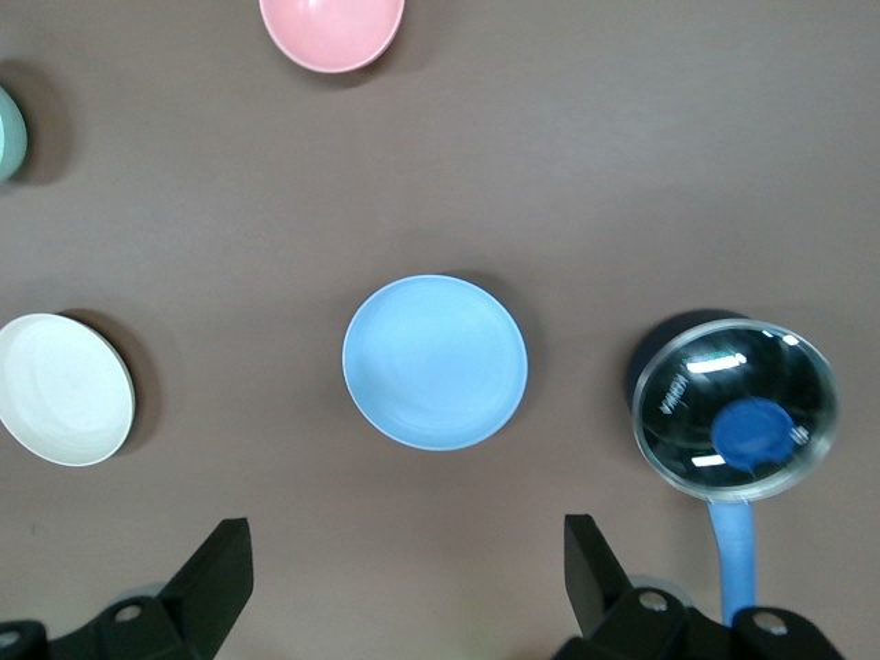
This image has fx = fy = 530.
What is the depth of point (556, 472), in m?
0.600
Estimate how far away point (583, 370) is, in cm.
57.0
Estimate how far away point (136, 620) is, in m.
0.101
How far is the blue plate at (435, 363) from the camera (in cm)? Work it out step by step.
Real size ≈ 19.7 cm
Opposite edges: (370, 298), (499, 427)
Apparent size = √((499 − 370)² + (427 − 298)²) = 182 px
Depth = focal length × real size / apparent size = 530 × 19.7 / 182 = 57.4 cm
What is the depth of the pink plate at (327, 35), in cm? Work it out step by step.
Real size ≈ 11.7 cm
Opposite edges: (271, 36), (393, 36)
Apparent size = 393 − 271 = 122 px
Depth = focal length × real size / apparent size = 530 × 11.7 / 122 = 50.8 cm
